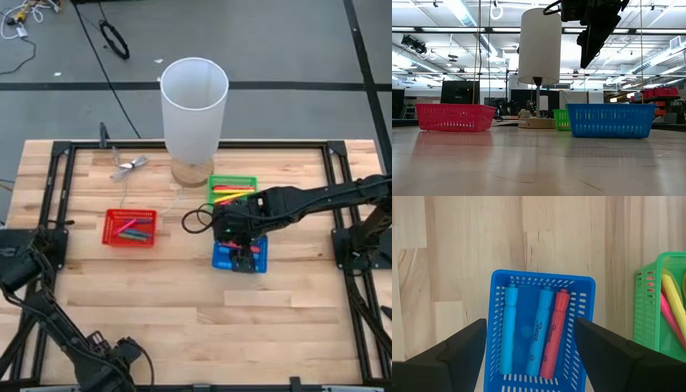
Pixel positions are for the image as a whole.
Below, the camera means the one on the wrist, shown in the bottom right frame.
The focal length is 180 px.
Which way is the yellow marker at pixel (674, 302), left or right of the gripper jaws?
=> Going by the photo, right.
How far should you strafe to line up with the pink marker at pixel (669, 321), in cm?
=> Looks like 19.8 centimetres right.
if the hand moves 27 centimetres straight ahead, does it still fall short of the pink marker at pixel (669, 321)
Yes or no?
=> No
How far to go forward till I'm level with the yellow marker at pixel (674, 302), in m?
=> Roughly 0.111 metres ahead of the tips.
